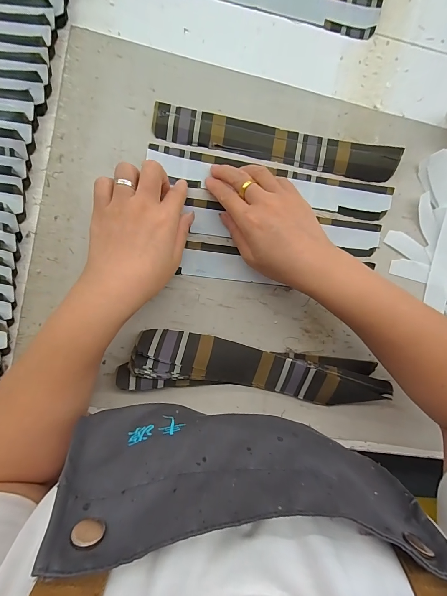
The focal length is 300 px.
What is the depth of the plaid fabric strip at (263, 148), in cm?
31.2
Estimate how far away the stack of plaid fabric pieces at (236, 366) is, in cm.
30.3
